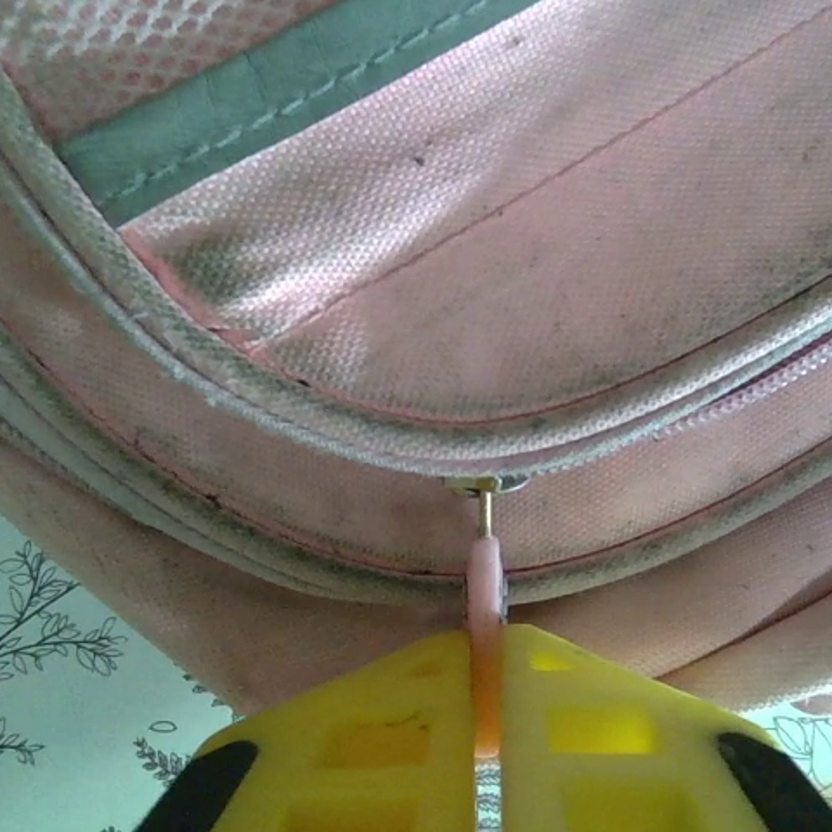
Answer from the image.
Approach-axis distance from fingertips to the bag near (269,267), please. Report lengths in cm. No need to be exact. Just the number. 2
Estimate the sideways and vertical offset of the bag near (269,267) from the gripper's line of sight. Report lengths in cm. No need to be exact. left 3 / up 5
